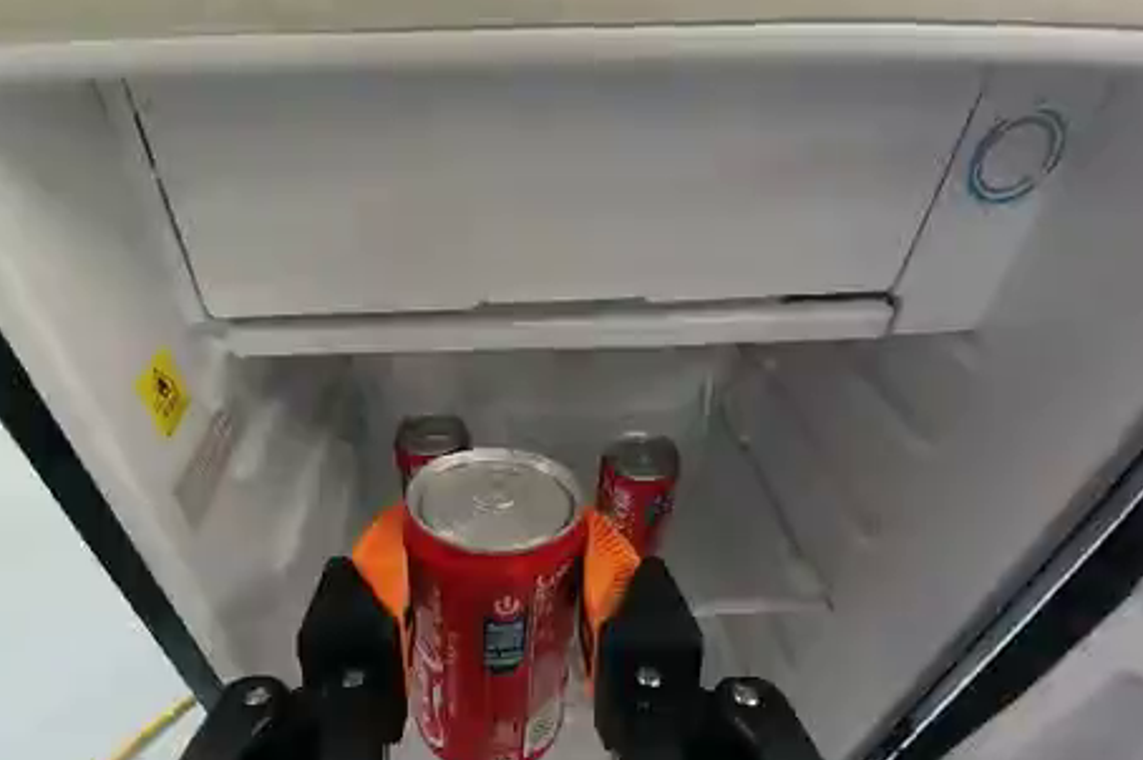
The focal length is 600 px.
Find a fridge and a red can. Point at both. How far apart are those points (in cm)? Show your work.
Fridge: at (884, 212), depth ≈ 26.6 cm
Red can: at (638, 476), depth ≈ 42.5 cm
Gap in the image plane ≈ 14.7 cm
Depth gap = 42.5 - 26.6 = 15.9 cm
Distance = √(gap in the image plane² + depth gap²) = √(14.7² + 15.9²) = 21.7 cm
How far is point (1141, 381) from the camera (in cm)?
23.2
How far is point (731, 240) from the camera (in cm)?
27.1
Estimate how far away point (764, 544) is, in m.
0.52
